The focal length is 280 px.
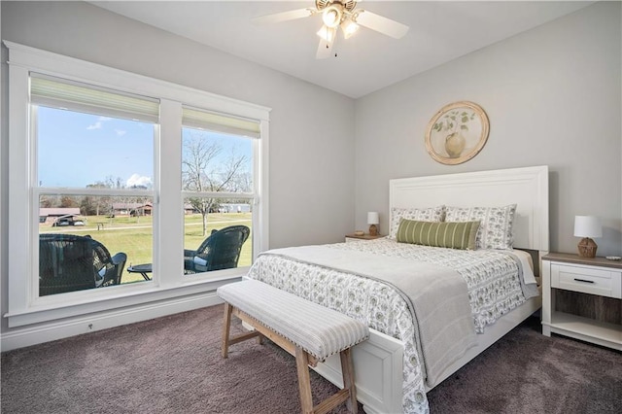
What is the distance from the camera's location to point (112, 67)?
2.50 meters

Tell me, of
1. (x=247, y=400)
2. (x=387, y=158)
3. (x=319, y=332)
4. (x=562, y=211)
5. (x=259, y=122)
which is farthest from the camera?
(x=387, y=158)

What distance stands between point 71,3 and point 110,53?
0.42 m

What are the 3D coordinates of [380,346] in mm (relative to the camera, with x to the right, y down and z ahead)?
(352, 706, 1412)

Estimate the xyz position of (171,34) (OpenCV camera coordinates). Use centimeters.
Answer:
(-142, -176, 284)

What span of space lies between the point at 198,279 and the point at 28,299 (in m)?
1.31

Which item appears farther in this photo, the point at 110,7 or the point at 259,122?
the point at 259,122

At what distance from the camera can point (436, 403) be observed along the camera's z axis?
1.54m

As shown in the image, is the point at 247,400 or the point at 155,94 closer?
the point at 247,400

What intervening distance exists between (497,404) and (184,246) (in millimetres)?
2839

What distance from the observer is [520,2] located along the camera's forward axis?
244cm

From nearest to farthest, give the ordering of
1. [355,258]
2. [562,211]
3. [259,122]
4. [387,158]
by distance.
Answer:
[355,258] → [562,211] → [259,122] → [387,158]

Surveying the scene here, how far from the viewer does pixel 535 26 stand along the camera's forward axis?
277cm

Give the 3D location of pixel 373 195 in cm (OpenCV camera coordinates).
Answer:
(97, -17, 434)

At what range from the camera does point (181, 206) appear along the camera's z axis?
2.92 metres

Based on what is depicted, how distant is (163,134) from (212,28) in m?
1.16

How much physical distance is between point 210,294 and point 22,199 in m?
1.78

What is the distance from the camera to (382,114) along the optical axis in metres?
4.18

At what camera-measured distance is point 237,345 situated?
223 cm

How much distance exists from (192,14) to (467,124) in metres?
3.12

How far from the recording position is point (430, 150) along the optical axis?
11.8 ft

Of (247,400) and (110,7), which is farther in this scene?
(110,7)

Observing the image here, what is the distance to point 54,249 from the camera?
7.63 ft
